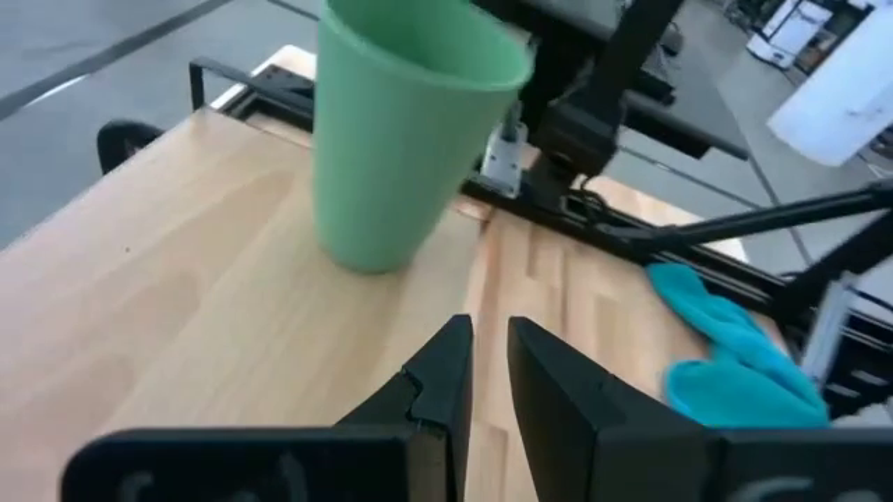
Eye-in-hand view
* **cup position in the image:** <398, 140>
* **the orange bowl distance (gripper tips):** not in frame
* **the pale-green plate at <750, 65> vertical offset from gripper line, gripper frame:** not in view
